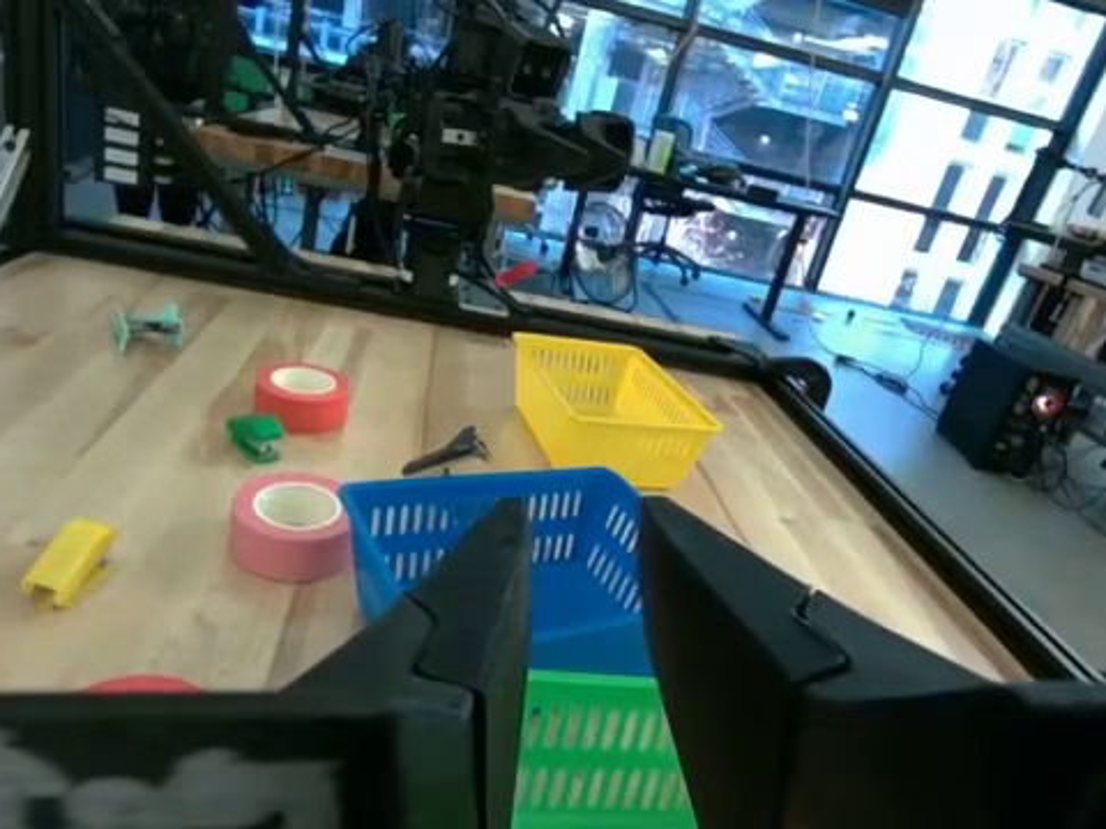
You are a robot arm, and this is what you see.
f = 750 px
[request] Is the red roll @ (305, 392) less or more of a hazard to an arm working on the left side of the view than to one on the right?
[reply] More
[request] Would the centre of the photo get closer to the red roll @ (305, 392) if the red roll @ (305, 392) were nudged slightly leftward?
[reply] No
